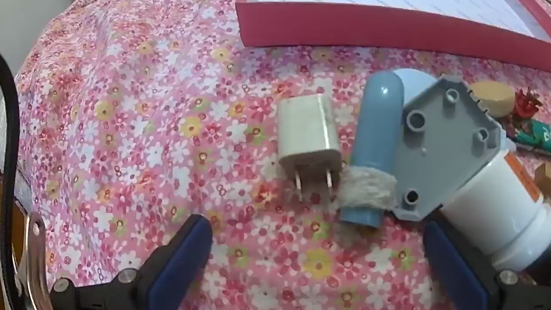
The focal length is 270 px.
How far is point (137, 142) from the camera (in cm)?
12.8
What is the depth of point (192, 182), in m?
0.118
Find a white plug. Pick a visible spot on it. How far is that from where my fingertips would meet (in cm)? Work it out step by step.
Where the fingertips would meet: at (315, 214), depth ~ 13.1 cm
White plug: at (309, 143), depth ~ 10.4 cm
Ahead = object depth - fingertip depth = 10.4 - 13.1 = -2.7 cm
Right of the fingertips ~ -0.3 cm
Down from the fingertips ~ -3.5 cm
Total distance = sqrt(ahead**2 + right**2 + down**2) = sqrt((-2.7)**2 + (-0.3)**2 + (-3.5)**2) = 4.4 cm
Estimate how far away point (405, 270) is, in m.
0.098
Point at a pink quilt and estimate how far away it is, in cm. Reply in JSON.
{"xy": [150, 112], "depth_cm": 13.9}
